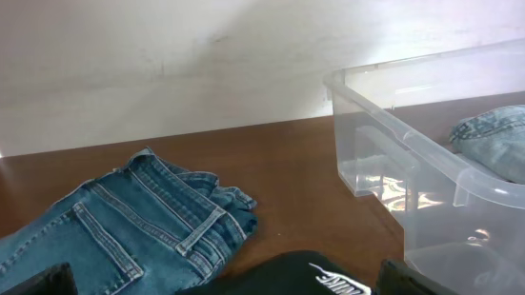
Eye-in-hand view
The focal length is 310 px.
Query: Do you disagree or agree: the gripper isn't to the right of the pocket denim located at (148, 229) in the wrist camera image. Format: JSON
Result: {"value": "disagree"}
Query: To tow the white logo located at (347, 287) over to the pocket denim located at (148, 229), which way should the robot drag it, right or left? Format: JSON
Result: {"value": "left"}
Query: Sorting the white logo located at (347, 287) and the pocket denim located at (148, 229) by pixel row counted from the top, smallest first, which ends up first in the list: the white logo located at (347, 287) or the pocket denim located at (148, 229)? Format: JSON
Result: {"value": "the pocket denim"}
